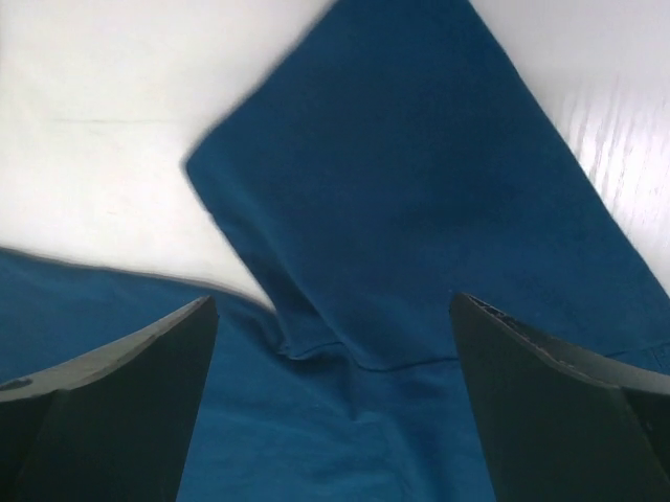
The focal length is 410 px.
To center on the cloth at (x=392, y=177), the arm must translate right.
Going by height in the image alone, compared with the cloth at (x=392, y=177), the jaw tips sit lower.
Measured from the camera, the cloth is 193 millimeters away.
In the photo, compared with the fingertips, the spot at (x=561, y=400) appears lower.
